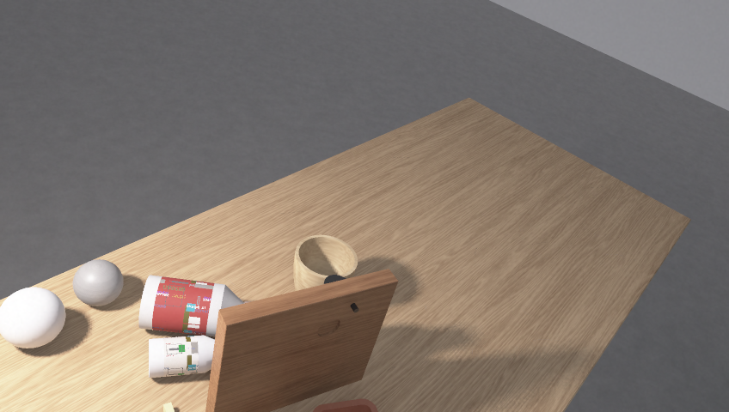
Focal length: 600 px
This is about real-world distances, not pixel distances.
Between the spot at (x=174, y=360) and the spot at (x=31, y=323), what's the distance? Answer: 0.15 m.
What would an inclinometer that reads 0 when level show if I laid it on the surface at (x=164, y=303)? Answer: 41°.
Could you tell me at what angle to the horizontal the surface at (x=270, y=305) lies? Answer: 0°.
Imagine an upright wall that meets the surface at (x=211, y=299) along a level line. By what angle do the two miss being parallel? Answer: 70°.
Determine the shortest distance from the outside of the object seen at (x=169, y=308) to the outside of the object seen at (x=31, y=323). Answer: 0.08 m.
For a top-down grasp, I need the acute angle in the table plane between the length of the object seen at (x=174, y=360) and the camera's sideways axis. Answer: 17°.
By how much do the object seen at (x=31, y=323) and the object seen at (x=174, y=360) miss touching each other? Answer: 0.09 m.
